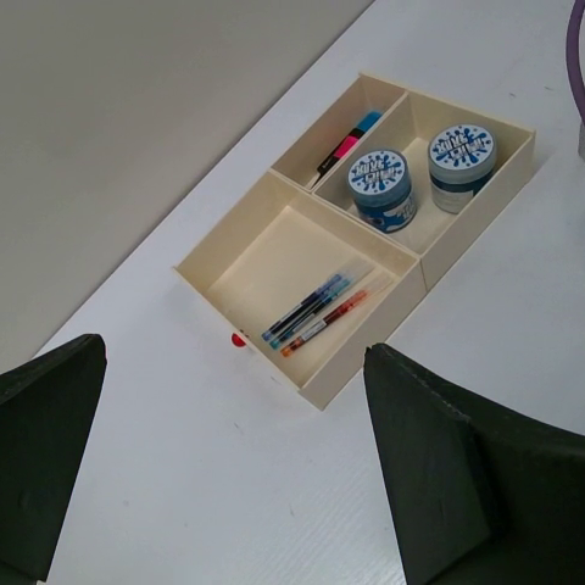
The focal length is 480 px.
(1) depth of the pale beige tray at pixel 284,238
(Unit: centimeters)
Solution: Close to 60.1 centimeters.
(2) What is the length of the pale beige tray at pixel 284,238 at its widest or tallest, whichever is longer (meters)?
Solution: 0.343 meters or so.
